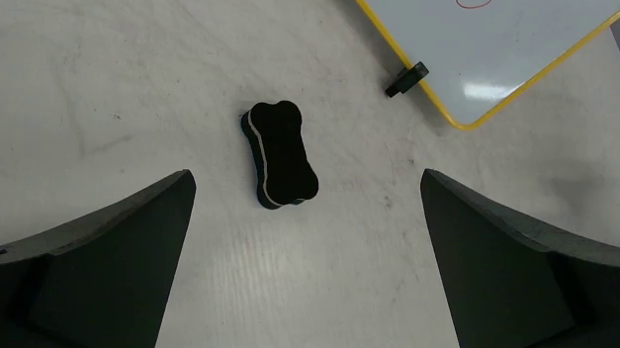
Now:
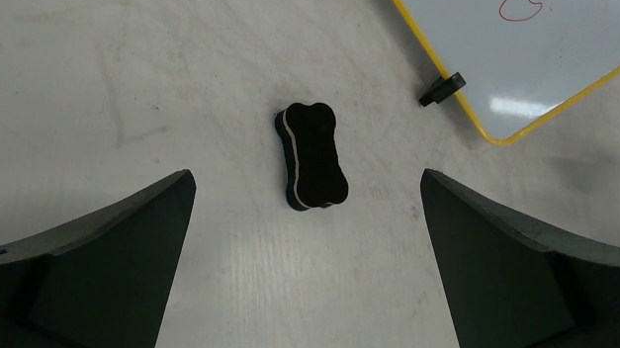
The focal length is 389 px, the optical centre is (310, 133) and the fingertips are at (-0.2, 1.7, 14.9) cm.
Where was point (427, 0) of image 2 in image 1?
out of view
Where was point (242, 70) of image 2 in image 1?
[205, 74]
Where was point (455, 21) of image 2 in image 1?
[414, 11]
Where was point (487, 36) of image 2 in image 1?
[446, 24]
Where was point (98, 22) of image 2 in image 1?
[50, 34]
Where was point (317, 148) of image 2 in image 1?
[285, 146]
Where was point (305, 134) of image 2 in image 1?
[271, 133]
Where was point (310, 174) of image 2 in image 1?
[279, 172]
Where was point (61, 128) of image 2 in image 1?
[19, 144]
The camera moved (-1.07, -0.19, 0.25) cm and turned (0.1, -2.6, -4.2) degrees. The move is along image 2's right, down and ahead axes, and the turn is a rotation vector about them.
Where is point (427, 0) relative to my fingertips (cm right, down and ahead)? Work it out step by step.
Match in image 1: out of view, so can't triangulate
Depth ~ 33.7 cm
Right of the camera = (x - centre x) * depth / focal length = (427 - 310) * 33.7 / 389 = 10.1 cm
Down from the camera = (y - centre y) * depth / focal length = (0 - 133) * 33.7 / 389 = -11.5 cm
Offset = (right, down, depth) - fingertips = (10.1, -11.5, 33.7) - (-0.2, 1.7, 14.9) = (10.3, -13.2, 18.8) cm
Between the fingers? no
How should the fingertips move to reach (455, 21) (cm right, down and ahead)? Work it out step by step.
Match in image 1: (414, 11)
Lens distortion: small
Without the rotation = (414, 11) rotated by (-0.1, 2.6, 4.2) degrees = (442, 19)
Disparity in x = 442 - 455 = -13 px
Pixels from centre = 442 - 310 = 132 px
Depth = (focal length * move right - pixels from centre * move ahead) / disparity = (389 * (-1.07) - 132 * 0.25) / (-13) = (-416.23 - 33) / (-13) = -449.23 / (-13) = 34.6 cm
Right of the camera ~ 12.9 cm
Down from the camera ~ -10.1 cm
Offset = (right, down, depth) - fingertips = (12.9, -10.1, 34.6) - (-0.2, 1.7, 14.9) = (13.1, -11.8, 19.7) cm
Between the fingers? no
